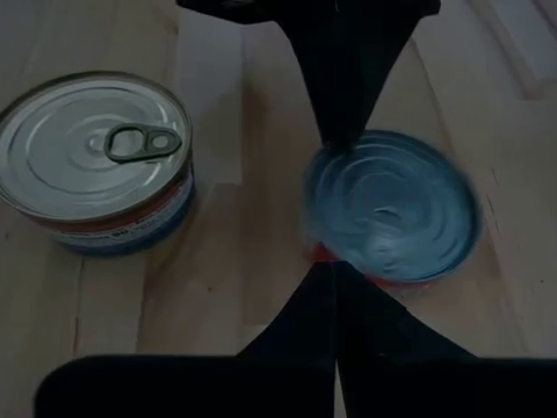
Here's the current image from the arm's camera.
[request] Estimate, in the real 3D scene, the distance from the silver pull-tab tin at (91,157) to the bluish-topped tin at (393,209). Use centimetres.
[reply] Just about 13.7 cm.
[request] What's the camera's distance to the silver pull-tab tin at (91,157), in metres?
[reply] About 0.164 m.
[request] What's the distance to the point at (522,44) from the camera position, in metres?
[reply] The point at (522,44) sits about 0.312 m away.
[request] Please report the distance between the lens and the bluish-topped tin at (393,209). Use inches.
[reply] Somewhere near 6.9 in.
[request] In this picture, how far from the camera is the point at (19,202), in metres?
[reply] The depth is 0.147 m.
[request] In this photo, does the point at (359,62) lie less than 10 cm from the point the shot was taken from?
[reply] No.
